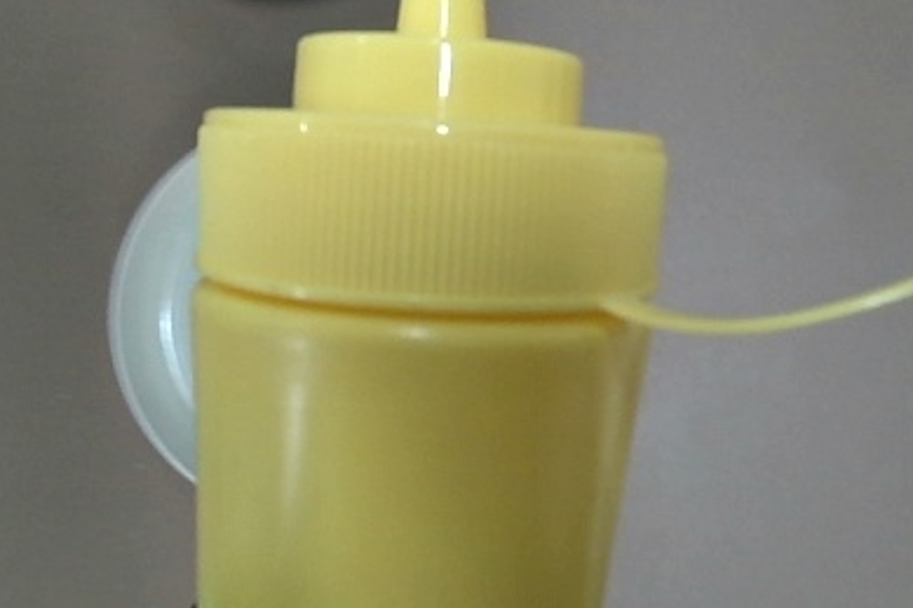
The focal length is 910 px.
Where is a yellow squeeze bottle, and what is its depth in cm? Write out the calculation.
Location: (416, 376)
Opposite edges: (195, 314), (611, 314)
Apparent size = 611 - 195 = 416 px
Actual size: about 4.2 cm
Distance from the camera = focal length * actual size / apparent size = 910 * 4.2 / 416 = 9.2 cm
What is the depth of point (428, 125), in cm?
8.1
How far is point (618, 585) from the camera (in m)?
0.456
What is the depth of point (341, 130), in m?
0.082
